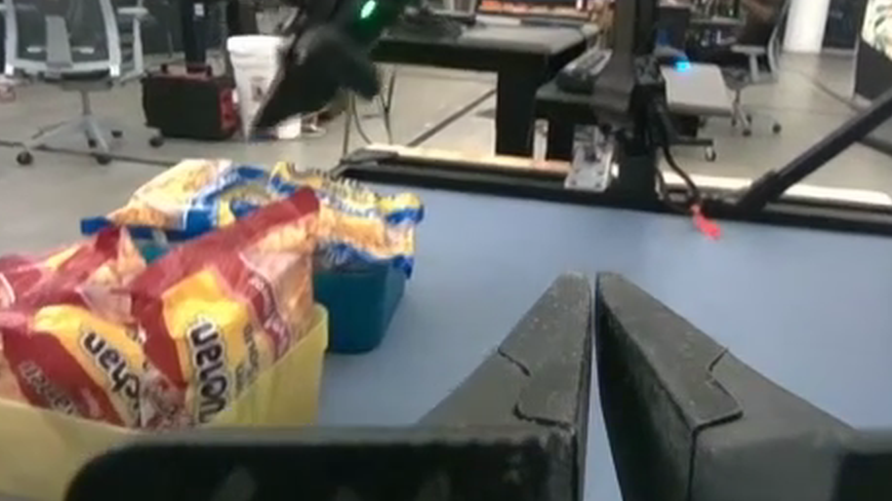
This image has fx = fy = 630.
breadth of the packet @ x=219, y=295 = 10 centimeters
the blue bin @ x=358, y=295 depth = 43 centimeters
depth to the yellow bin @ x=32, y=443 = 29 centimeters
